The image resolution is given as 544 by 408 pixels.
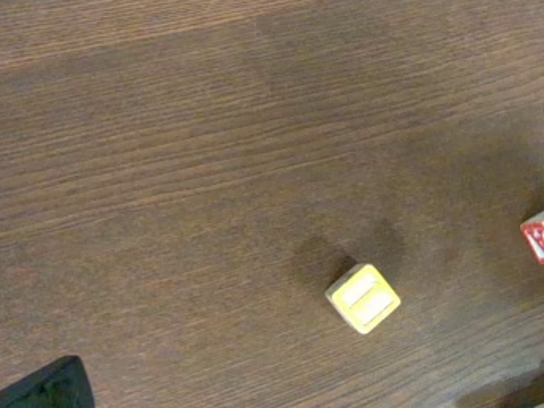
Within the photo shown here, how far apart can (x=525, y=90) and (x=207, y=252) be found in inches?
9.51

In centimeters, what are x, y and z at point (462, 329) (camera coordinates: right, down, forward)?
(12.3, 8.2, 31.8)

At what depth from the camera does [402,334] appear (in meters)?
0.317

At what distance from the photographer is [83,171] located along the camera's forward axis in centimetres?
32.4

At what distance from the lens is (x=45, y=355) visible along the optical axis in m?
0.311

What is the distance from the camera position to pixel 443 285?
1.052ft

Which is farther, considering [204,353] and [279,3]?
[279,3]

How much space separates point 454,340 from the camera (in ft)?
1.040

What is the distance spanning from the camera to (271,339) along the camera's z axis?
0.315m

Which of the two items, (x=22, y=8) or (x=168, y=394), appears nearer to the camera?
(x=168, y=394)

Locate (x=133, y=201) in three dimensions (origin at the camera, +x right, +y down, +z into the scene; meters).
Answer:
(-0.081, -0.001, 0.322)

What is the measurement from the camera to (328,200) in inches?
12.81

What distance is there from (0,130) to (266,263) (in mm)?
174

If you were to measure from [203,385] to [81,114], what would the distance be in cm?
17.7

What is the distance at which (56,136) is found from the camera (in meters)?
0.326

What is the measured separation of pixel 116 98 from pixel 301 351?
191 mm

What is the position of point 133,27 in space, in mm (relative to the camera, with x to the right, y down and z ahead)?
(-85, -110, 336)

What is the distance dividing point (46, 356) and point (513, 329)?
0.284 m

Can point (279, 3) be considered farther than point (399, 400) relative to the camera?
Yes

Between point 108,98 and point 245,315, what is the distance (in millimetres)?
156

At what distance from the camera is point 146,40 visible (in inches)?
13.18
